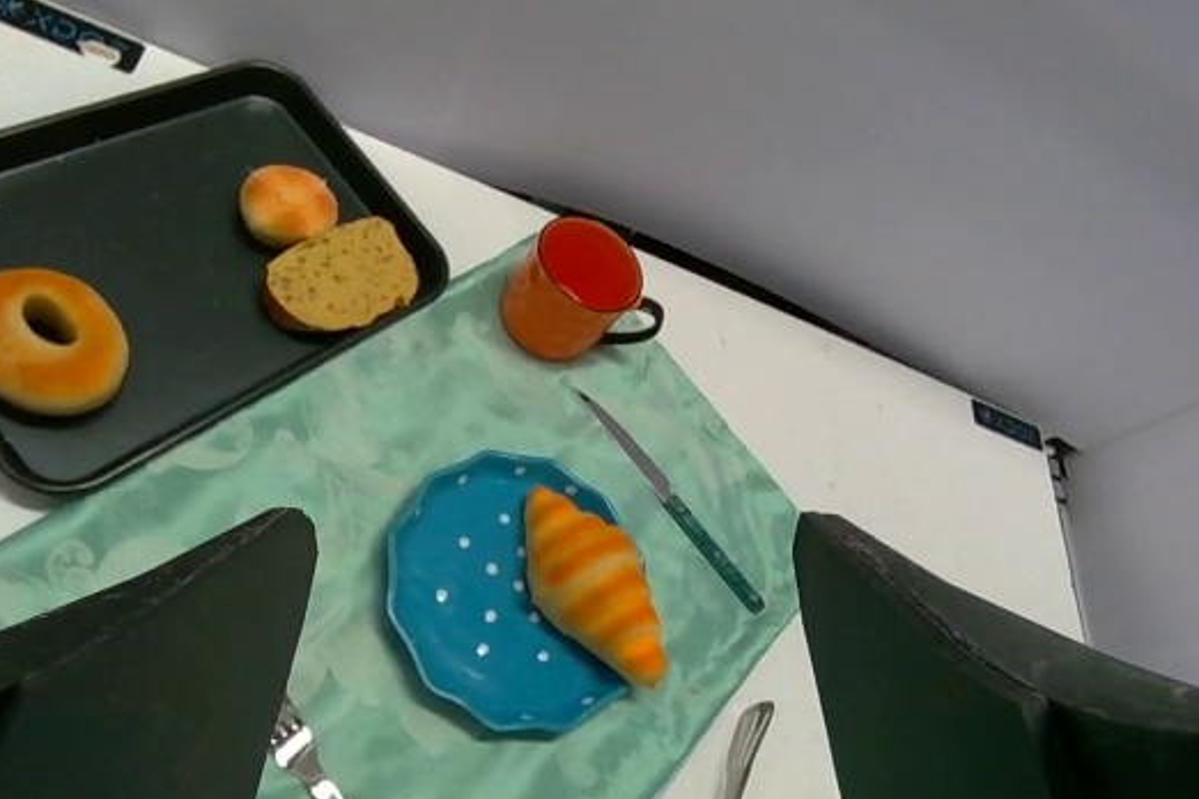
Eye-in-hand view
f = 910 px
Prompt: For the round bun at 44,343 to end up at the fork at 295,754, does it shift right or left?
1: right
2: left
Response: 1: right

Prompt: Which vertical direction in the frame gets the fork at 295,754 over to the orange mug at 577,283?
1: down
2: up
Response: 2: up

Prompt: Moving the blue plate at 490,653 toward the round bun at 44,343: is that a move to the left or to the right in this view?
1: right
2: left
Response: 2: left

